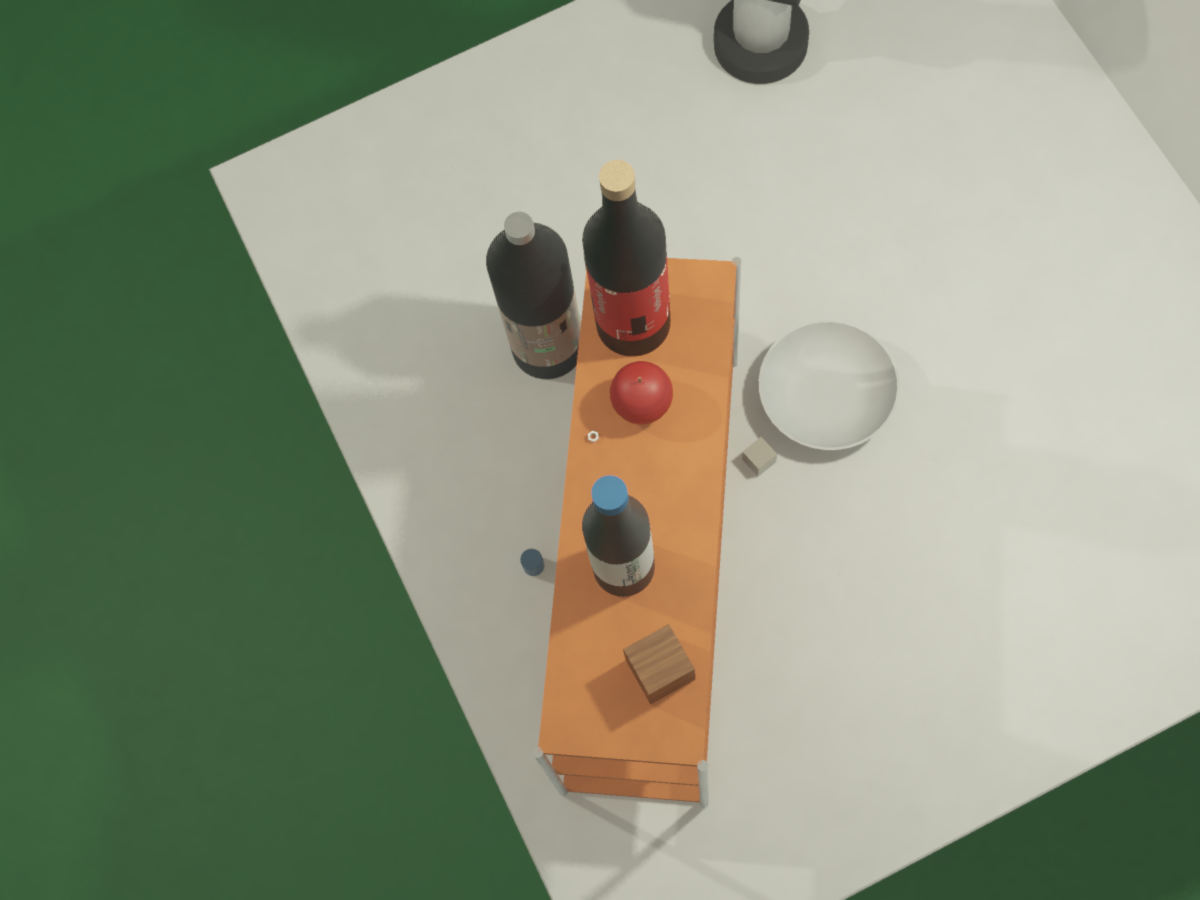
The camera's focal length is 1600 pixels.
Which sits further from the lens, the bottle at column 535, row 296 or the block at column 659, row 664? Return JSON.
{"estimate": "bottle"}
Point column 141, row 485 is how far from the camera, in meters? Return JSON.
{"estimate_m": 2.63}
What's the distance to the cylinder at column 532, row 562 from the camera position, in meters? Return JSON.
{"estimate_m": 1.80}
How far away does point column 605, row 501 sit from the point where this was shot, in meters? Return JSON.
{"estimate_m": 1.32}
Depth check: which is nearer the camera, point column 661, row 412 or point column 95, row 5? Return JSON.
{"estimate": "point column 661, row 412"}
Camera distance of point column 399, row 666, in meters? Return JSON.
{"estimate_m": 2.50}
